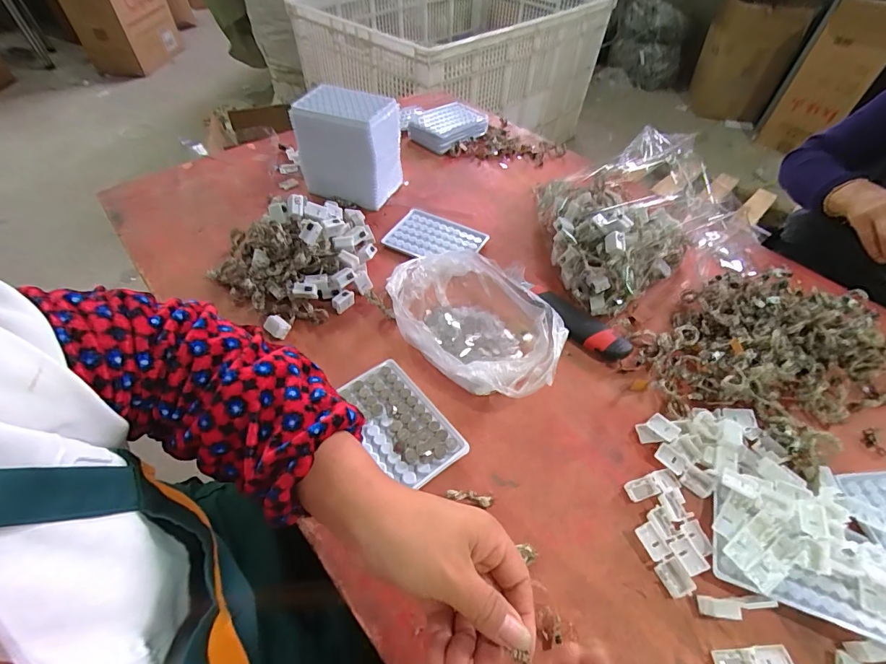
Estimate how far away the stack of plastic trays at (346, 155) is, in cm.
62.4
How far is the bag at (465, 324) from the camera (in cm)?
46.5
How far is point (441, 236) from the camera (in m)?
0.58
